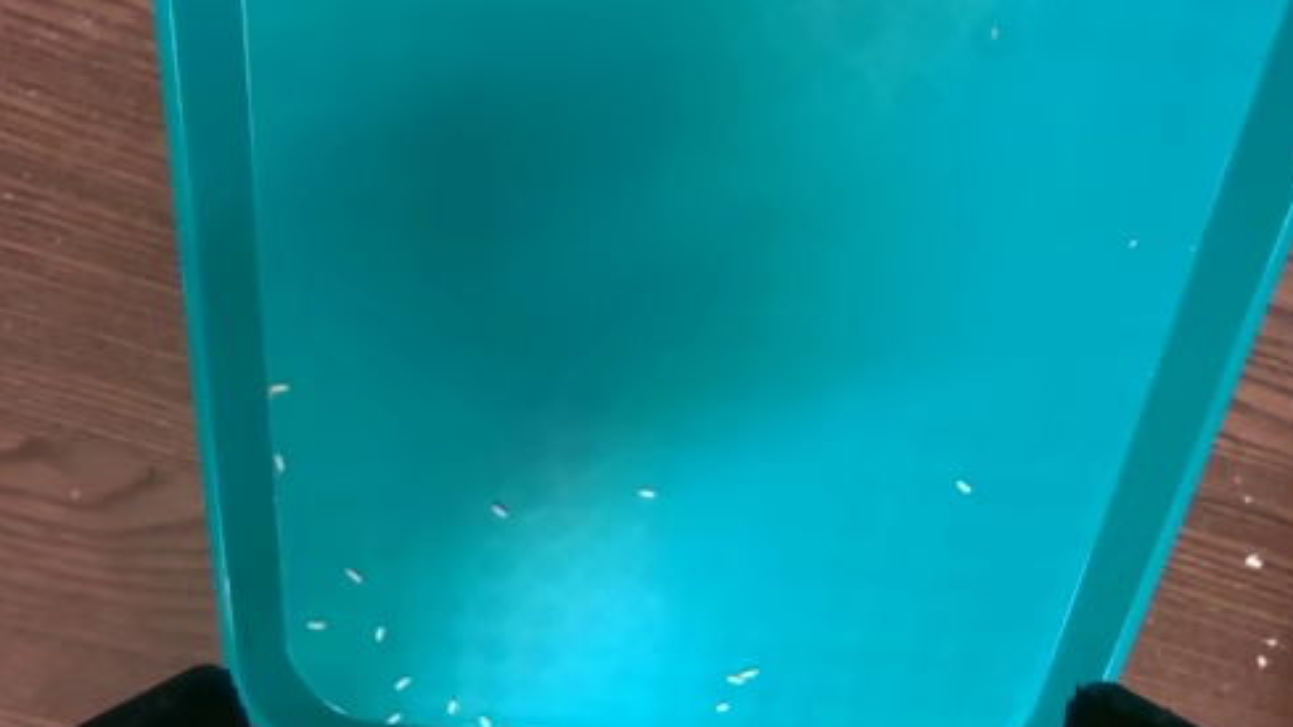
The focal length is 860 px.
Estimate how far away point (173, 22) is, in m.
0.215
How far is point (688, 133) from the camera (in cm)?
23.5
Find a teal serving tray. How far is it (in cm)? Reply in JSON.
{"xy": [739, 247], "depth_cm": 24.7}
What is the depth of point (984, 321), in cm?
25.6
